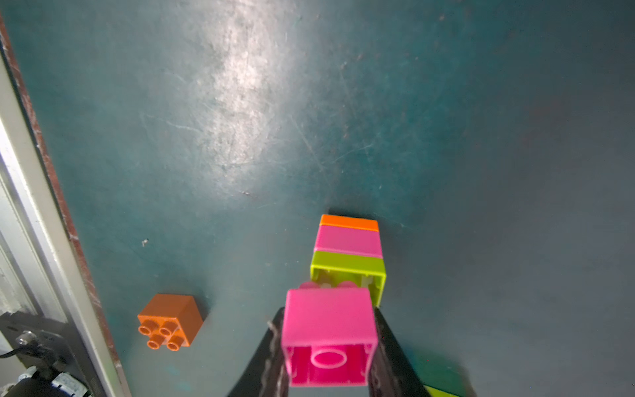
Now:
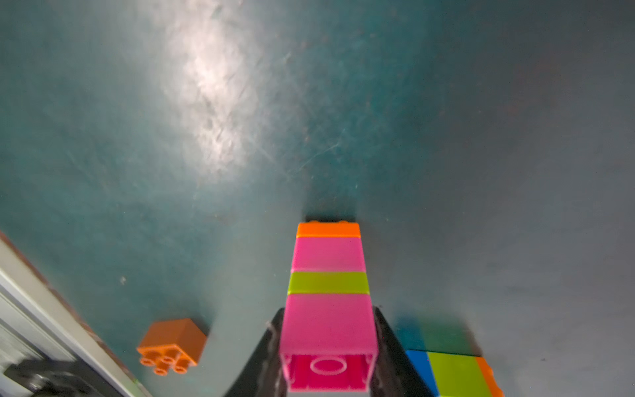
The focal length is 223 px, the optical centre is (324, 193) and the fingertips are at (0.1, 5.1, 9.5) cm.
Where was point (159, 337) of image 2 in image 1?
[161, 308]
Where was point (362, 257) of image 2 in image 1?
[380, 248]
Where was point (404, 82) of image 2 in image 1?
[437, 100]
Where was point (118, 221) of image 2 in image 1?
[161, 182]
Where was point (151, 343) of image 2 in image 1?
[152, 312]
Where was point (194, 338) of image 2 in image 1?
[193, 318]
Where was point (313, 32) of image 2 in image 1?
[369, 49]
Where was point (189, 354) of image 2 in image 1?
[184, 332]
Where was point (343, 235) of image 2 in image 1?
[363, 228]
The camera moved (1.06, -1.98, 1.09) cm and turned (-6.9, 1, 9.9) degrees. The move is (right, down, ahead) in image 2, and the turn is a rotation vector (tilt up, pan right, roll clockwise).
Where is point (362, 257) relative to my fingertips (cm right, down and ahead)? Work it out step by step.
In image 1: (380, 248)
Lens distortion: small
Corrected for the turn = (380, 248) rotated by (6.9, -1, -9.9) degrees = (381, 210)
Disparity in y = 210 - 257 = -47 px
Pixels from centre = 210 - 193 = 17 px
Depth = (focal length * move down - pixels from centre * move ahead) / disparity = (223 * (-1.98) - 17 * 1.09) / (-47) = (-441.54 - 18.53) / (-47) = -460.07 / (-47) = 9.8 cm
Right of the camera ~ 1.7 cm
Down from the camera ~ 2.6 cm
From the fingertips = (right, down, depth) - fingertips = (1.7, 2.6, 9.8) - (0.1, 5.1, 9.5) = (1.6, -2.5, 0.3) cm
If I closed now, would that point be between the fingertips? no
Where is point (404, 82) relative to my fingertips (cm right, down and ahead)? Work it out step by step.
In image 1: (437, 100)
Lens distortion: small
Corrected for the turn = (437, 100) rotated by (6.9, -1, -9.9) degrees = (418, 48)
Disparity in y = 48 - 82 = -34 px
Pixels from centre = 48 - 193 = -145 px
Depth = (focal length * move down - pixels from centre * move ahead) / disparity = (223 * (-1.98) - (-145) * 1.09) / (-34) = (-441.54 - (-158.05)) / (-34) = -283.49 / (-34) = 8.3 cm
Right of the camera ~ 3.0 cm
Down from the camera ~ -3.9 cm
From the fingertips = (right, down, depth) - fingertips = (3.0, -3.9, 8.3) - (0.1, 5.1, 9.5) = (2.9, -9.0, -1.2) cm
If I closed now, would that point be between the fingertips? no
